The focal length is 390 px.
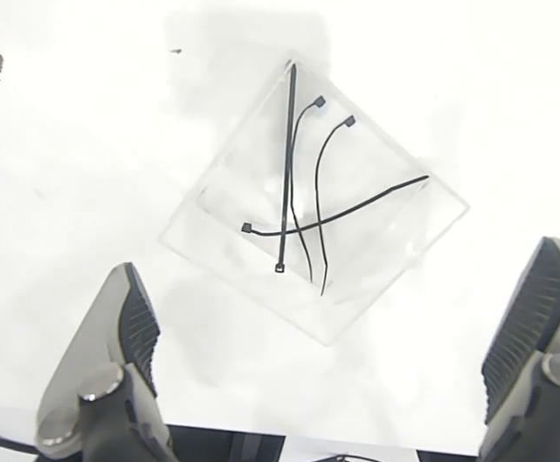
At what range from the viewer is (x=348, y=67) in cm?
17.2

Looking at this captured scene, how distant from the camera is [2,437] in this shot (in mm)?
1267

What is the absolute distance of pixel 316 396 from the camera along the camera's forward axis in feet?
0.841

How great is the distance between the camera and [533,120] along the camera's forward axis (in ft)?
0.566

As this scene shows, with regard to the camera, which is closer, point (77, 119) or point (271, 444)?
point (77, 119)

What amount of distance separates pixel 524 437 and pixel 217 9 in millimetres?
179

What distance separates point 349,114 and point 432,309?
12.4 cm

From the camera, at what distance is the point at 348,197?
197 mm

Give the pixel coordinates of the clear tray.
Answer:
[383, 251]

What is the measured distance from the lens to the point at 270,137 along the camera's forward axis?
18.8 cm

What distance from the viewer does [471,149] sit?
0.181m

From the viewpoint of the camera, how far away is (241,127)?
0.187 meters

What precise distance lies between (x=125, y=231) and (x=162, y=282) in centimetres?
3.5

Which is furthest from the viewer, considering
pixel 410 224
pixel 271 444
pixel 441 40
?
pixel 271 444

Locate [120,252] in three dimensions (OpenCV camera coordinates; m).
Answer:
(-0.084, 0.012, 0.221)

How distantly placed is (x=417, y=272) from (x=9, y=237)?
219mm

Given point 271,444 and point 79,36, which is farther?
point 271,444

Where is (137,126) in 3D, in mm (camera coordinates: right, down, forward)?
(-65, -49, 192)
